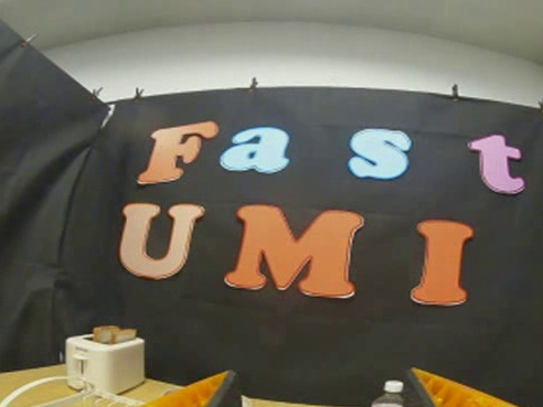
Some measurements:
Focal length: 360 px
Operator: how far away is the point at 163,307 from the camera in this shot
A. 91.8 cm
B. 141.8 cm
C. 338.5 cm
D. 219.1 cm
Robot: A. 91.8 cm
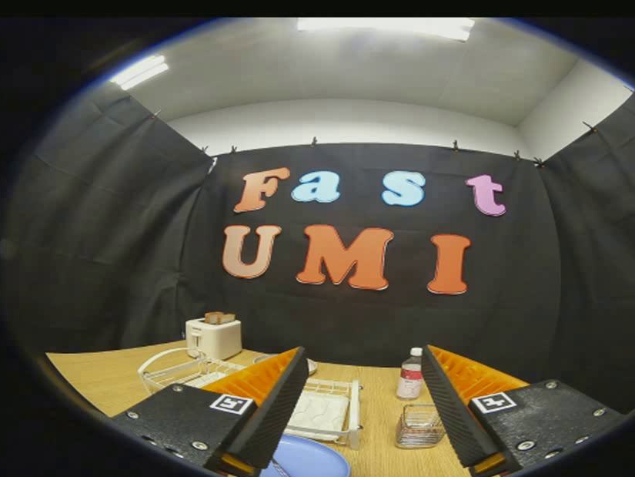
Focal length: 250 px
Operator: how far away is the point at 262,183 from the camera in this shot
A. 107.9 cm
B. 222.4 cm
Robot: A. 107.9 cm
